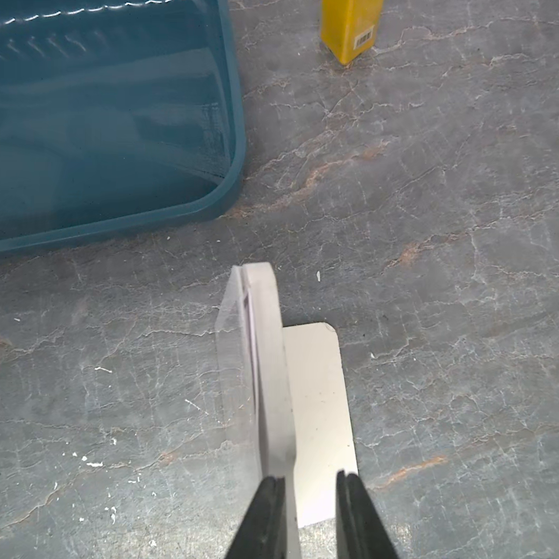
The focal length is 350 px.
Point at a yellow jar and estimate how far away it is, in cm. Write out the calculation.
Position in the image: (360, 1)
Edges: (320, 18), (378, 21)
Apparent span = √((378 − 320)² + (21 − 18)²) = 58 px
Actual span ≈ 5.2 cm
Distance = focal length × actual span / apparent span = 350 × 5.2 / 58 = 31.4 cm
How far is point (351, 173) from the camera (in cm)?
33.8
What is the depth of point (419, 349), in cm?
31.5
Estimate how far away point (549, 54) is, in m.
0.355
